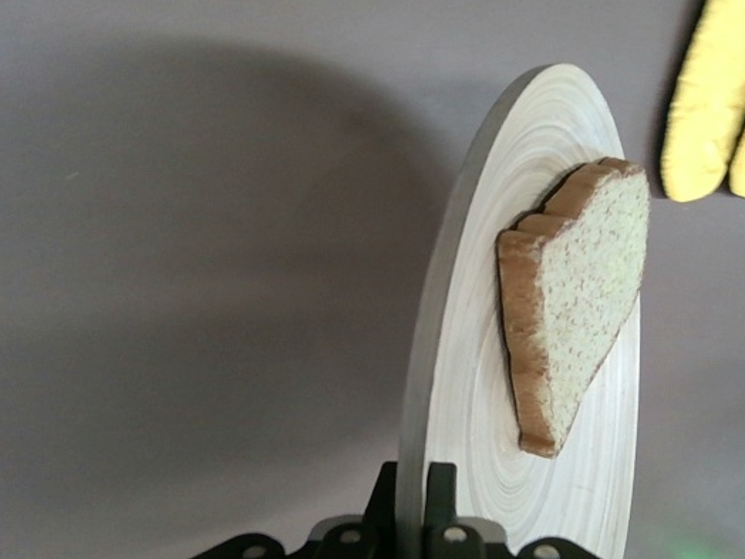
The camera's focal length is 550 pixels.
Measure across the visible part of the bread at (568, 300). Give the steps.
Physical size ≈ 13.4 cm
Endpoints: (560, 450), (576, 169)
Size in the image = √((576 - 560)² + (450 - 169)²) = 281 px
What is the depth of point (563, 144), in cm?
24.0
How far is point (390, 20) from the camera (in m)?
0.32
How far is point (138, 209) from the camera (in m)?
0.29
